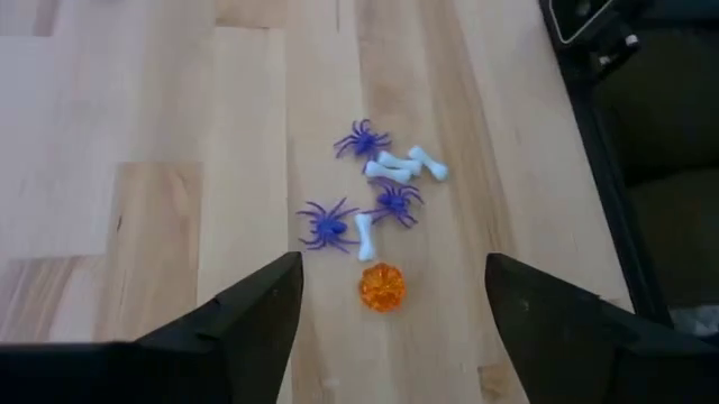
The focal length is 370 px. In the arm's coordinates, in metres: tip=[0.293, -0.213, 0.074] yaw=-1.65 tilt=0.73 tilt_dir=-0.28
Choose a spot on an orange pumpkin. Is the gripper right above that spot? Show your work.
Orange pumpkin: pixel (382, 287)
Where the gripper would land: (356, 298)
Error right in the image ~ 0.012 m
Error up in the image ~ 0.005 m
Image right, in the arm's axes = (cos(yaw), sin(yaw)) = (cos(-1.65), sin(-1.65)) = (-0.079, -0.997)
Image up, in the arm's axes = (-sin(yaw), cos(yaw)) = (0.997, -0.079)
Move = error right * image right + error up * image up = 0.012 * (-0.079, -0.997) + 0.005 * (0.997, -0.079) = (0.004, -0.012) m
New position = tip + move = (0.293, -0.213) + (0.004, -0.012) = (0.297, -0.225) m
Length of the move = sqrt(0.004**2 + (-0.012)**2) = 0.013 m
Lined up (within 0.02 m)? 0.013 < 0.02, so yes
